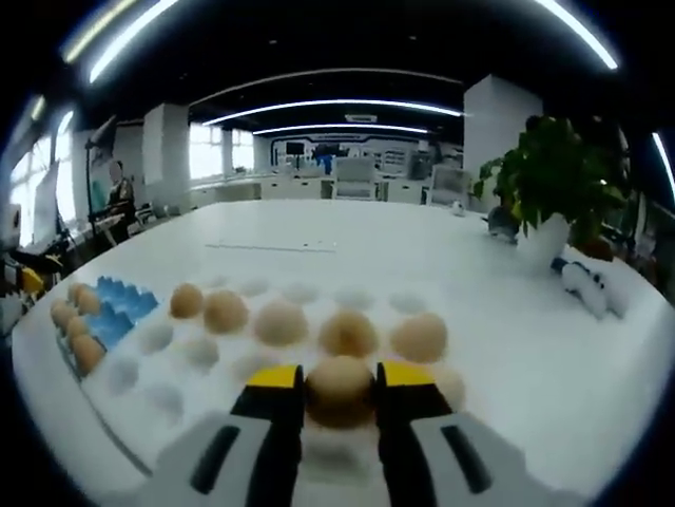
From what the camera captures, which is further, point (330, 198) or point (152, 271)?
point (330, 198)

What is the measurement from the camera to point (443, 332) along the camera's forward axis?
0.137 metres

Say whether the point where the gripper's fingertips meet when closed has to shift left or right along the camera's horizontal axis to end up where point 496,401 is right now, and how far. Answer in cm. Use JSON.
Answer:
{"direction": "right", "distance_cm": 10.7}

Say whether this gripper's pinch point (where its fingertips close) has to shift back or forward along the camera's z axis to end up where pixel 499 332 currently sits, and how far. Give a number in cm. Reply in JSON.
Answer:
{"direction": "forward", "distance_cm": 5.9}

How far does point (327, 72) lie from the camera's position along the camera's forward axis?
2781 mm

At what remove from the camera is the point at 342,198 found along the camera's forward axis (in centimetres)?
247.0

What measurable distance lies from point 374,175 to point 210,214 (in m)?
1.996

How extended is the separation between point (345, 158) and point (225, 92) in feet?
10.351

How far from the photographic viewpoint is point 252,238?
47.5cm

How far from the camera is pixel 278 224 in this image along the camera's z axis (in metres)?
0.580

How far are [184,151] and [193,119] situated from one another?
5.260 ft

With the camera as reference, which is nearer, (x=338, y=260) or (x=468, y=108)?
(x=338, y=260)

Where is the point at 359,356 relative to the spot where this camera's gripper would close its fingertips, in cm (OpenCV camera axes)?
(0.1, 0.8, 1.1)

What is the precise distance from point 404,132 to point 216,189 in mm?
5518

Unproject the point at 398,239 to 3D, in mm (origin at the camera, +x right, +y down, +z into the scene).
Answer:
(126, -49, 475)

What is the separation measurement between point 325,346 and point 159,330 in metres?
0.152

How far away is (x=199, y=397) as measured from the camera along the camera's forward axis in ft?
0.323

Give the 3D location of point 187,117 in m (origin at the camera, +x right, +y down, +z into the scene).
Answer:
(-3.152, -2.951, 2.999)

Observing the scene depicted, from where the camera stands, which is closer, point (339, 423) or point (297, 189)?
point (339, 423)

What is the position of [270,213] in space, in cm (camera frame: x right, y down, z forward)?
(-24.1, -16.3, 72.3)

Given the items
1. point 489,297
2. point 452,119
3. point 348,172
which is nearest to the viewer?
point 489,297

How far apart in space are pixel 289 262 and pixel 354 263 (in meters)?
0.105

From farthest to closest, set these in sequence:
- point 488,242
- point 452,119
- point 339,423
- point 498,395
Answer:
point 452,119
point 488,242
point 498,395
point 339,423

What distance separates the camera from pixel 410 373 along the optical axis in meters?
0.090

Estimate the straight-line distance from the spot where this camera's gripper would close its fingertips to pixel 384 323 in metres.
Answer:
0.053

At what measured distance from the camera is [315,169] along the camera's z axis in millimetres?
2571

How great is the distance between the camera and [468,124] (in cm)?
264.2
